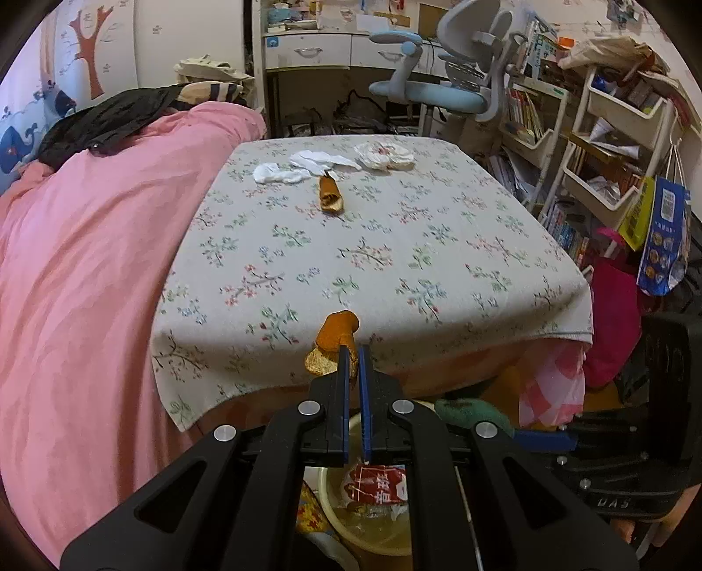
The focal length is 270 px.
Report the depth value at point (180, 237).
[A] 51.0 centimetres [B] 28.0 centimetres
[B] 28.0 centimetres
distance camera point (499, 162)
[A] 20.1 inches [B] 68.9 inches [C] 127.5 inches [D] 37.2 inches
[D] 37.2 inches
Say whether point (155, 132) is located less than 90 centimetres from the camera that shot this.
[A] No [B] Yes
[B] Yes
